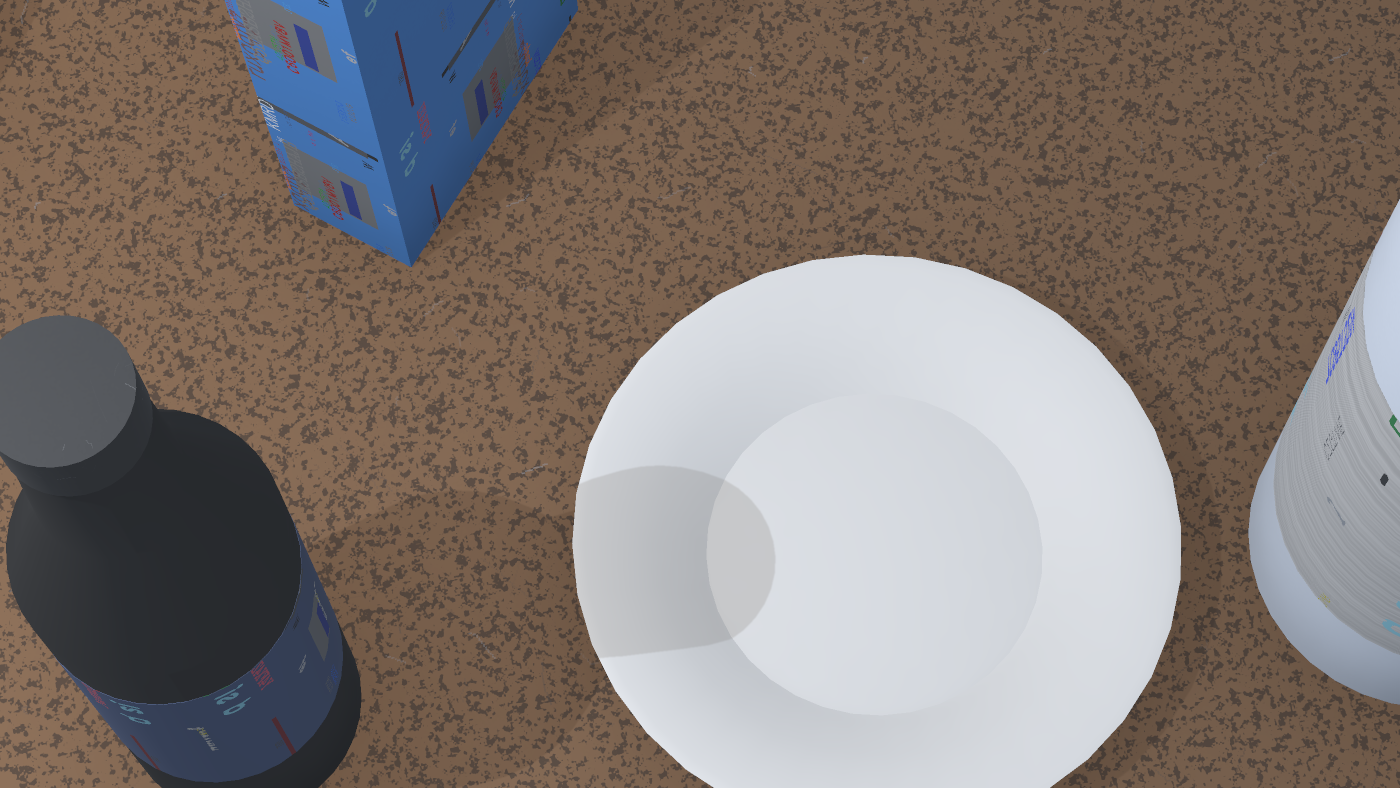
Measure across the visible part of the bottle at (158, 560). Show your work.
Physical size: about 5.9 cm
Edges: (28, 621), (284, 503)
Size in the image = sqrt((284 - 28)^2 + (621 - 503)^2) = 282 px
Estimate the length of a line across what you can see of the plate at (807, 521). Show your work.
Physical size: about 15.4 cm
Edges: (574, 521), (1179, 521)
Size in the image = 1179 - 574 = 605 px
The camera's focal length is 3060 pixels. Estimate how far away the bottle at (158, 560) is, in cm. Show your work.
Depth = focal length * physical size / size in the image = 3060 * 5.9 / 282 = 64.0 cm
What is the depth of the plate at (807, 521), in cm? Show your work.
Depth = focal length * physical size / size in the image = 3060 * 15.4 / 605 = 77.9 cm
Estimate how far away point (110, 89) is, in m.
0.84
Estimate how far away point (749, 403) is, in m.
0.80
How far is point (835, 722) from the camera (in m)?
0.77
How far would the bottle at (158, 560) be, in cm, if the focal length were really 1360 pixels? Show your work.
Depth = focal length * physical size / size in the image = 1360 * 5.9 / 282 = 28.5 cm
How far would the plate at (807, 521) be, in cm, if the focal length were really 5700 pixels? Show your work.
Depth = focal length * physical size / size in the image = 5700 * 15.4 / 605 = 145.1 cm
